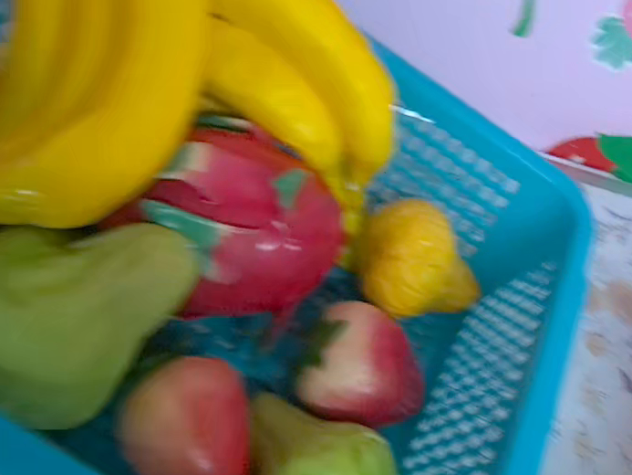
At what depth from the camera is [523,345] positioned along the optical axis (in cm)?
29.6

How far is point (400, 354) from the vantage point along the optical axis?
32.5 cm

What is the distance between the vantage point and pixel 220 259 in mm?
291

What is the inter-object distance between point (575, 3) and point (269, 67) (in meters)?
0.257

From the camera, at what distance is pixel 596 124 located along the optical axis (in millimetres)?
510

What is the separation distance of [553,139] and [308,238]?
0.322m

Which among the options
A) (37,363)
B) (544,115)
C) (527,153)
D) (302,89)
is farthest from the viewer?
(544,115)

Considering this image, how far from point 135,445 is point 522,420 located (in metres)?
0.158

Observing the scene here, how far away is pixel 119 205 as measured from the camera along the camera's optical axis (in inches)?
11.18

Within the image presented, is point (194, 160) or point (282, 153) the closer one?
point (194, 160)

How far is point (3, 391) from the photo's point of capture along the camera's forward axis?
25.3 cm

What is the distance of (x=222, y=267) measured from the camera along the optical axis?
0.292 meters

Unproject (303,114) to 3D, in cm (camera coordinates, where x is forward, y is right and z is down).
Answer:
(32.3, -0.4, -5.9)

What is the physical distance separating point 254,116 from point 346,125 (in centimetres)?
4.5

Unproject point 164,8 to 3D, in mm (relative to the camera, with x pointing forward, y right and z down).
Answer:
(276, -59, -89)

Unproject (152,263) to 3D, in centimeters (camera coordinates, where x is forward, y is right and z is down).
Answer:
(26.8, -6.0, 0.9)

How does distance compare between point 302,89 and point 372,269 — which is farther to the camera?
point 372,269

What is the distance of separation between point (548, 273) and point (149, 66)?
21.6 cm

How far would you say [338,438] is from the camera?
0.923 ft

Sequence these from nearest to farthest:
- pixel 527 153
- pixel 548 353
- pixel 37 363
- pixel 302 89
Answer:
pixel 37 363, pixel 548 353, pixel 302 89, pixel 527 153

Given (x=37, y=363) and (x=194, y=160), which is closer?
(x=37, y=363)

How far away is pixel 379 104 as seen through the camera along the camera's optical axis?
317 mm

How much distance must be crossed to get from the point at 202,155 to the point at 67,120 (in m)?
0.053
